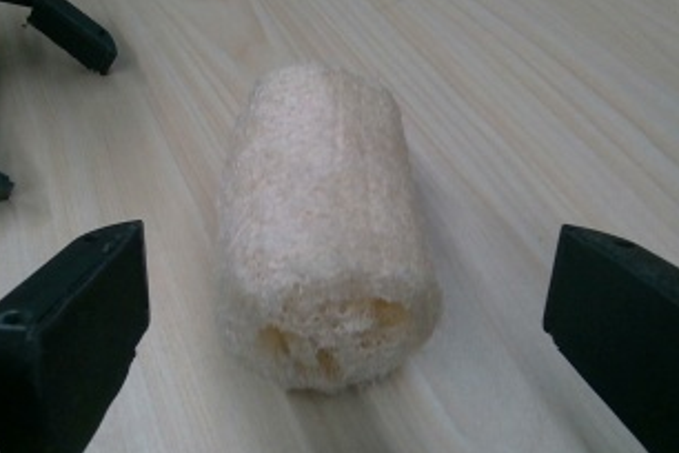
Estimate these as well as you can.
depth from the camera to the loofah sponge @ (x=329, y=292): 0.12 m
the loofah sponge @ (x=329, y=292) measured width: 0.06 m
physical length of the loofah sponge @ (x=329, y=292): 0.10 m
